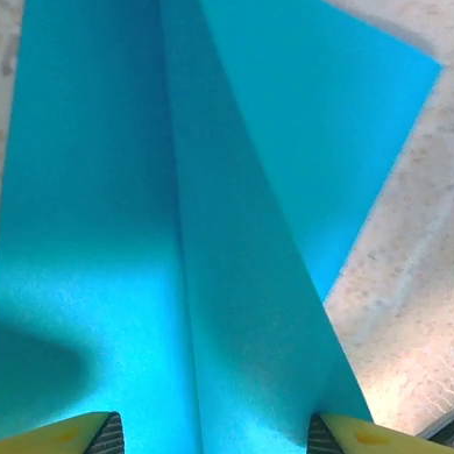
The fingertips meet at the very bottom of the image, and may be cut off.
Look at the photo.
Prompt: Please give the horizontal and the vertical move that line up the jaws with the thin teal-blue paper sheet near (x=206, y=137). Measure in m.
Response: 0.002 to the left; 0.057 up

